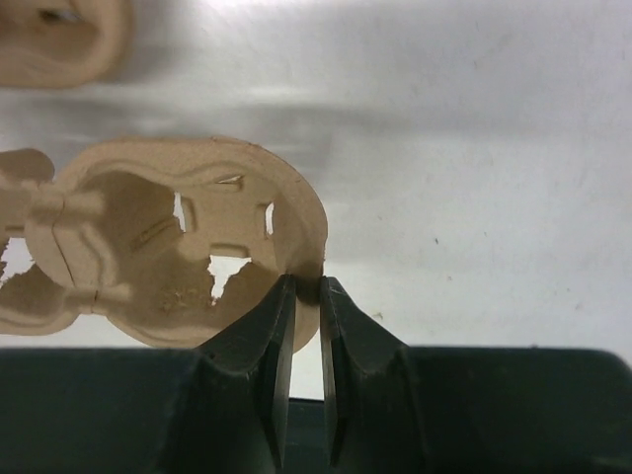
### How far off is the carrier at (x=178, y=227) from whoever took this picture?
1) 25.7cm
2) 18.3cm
2) 18.3cm

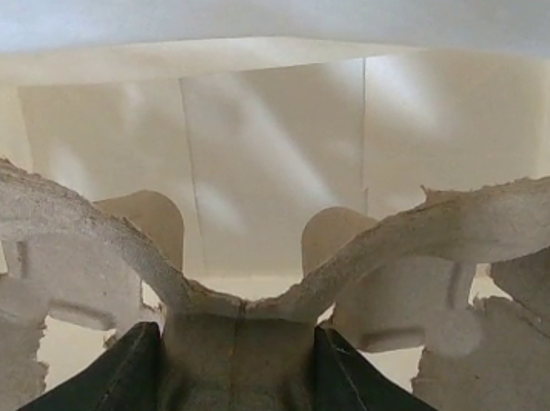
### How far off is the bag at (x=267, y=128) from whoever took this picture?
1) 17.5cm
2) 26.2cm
2) 26.2cm

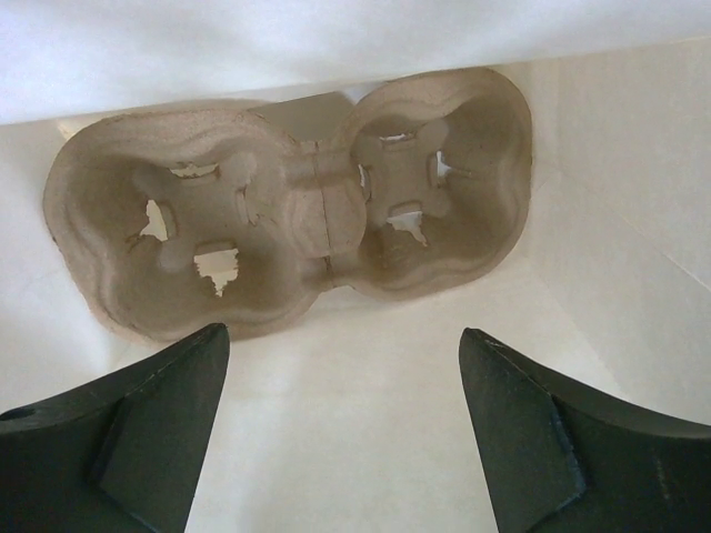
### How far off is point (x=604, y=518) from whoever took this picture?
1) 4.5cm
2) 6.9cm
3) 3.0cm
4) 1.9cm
2) 6.9cm

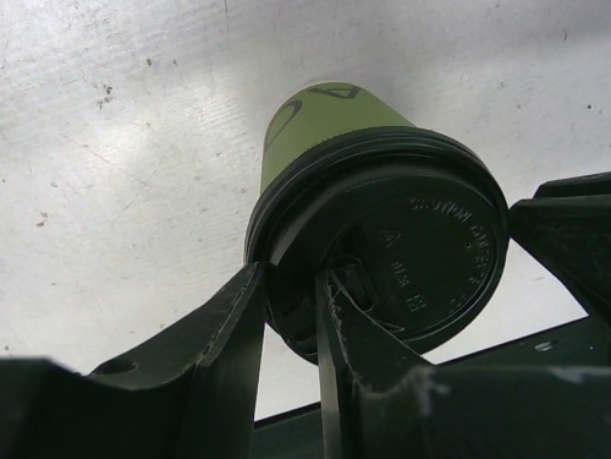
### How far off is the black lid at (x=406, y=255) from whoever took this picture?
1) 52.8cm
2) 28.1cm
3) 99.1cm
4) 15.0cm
4) 15.0cm

